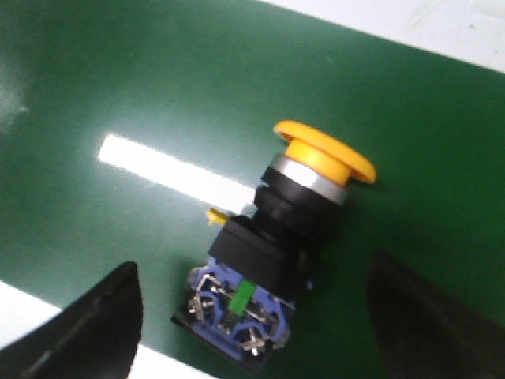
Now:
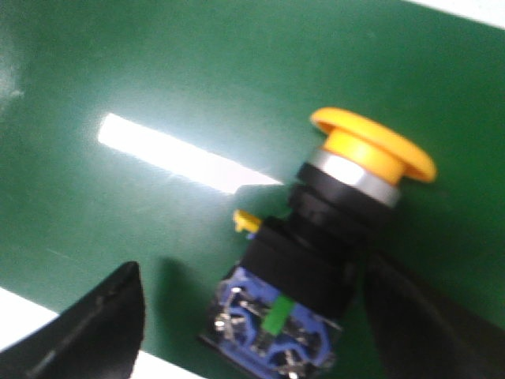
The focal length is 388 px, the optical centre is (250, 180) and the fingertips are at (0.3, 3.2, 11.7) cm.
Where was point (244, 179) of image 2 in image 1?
[218, 184]
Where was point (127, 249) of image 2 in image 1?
[115, 246]
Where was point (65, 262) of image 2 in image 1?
[60, 258]
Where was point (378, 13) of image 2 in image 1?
[336, 42]
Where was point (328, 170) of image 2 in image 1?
[287, 173]
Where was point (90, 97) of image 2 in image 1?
[86, 113]
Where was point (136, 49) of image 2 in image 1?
[127, 71]
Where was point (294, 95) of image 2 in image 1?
[264, 111]
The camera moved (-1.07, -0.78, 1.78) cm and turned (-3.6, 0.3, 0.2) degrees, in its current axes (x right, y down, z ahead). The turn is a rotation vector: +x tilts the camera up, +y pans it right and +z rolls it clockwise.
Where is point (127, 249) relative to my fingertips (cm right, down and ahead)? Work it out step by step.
In image 1: (115, 246)
Lens distortion: small
Without the rotation = (115, 246) rotated by (3.6, -0.3, -0.2) degrees = (114, 222)
Disparity in y = 222 − 249 = -27 px
Pixels from centre = 222 − 180 = 42 px
Depth = (focal length × move down − pixels from centre × move ahead) ÷ disparity = (388 × (-0.78) − 42 × 1.78) ÷ (-27) = (-302.64 − 74.76) ÷ (-27) = -377.4 ÷ (-27) = 14.0 cm
Right of the camera = (x − centre x) × depth ÷ focal length = (127 − 250) × 14.0 ÷ 388 = -4.4 cm
Down from the camera = (y − centre y) × depth ÷ focal length = (249 − 180) × 14.0 ÷ 388 = 2.5 cm
From the fingertips = (right, down, depth) − fingertips = (-4.4, 2.5, 14.0) − (0.3, 3.2, 11.7) = (-4.7, -0.7, 2.3) cm
Would the fingertips close on that exact spot? no
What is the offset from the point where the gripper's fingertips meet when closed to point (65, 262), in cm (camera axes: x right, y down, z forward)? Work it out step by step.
In image 1: (60, 258)
Lens distortion: small
Without the rotation = (60, 258) rotated by (3.6, -0.3, -0.2) degrees = (60, 234)
Disparity in y = 234 − 262 = -28 px
Pixels from centre = 234 − 180 = 54 px
Depth = (focal length × move down − pixels from centre × move ahead) ÷ disparity = (388 × (-0.78) − 54 × 1.78) ÷ (-28) = (-302.64 − 96.12) ÷ (-28) = -398.76 ÷ (-28) = 14.2 cm
Right of the camera = (x − centre x) × depth ÷ focal length = (65 − 250) × 14.2 ÷ 388 = -6.8 cm
Down from the camera = (y − centre y) × depth ÷ focal length = (262 − 180) × 14.2 ÷ 388 = 3.0 cm
From the fingertips = (right, down, depth) − fingertips = (-6.8, 3.0, 14.2) − (0.3, 3.2, 11.7) = (-7.1, -0.2, 2.5) cm
Would the fingertips close on that exact spot? no
